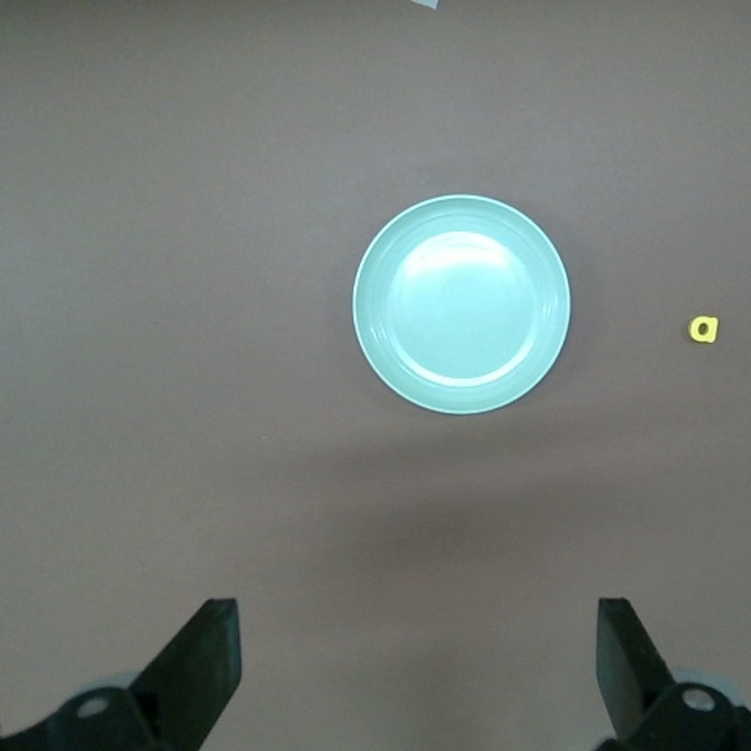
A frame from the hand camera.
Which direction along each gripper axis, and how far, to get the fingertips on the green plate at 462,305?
Right by 1.3 centimeters, up by 9.8 centimeters, forward by 41.6 centimeters.
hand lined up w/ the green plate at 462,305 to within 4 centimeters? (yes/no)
No.
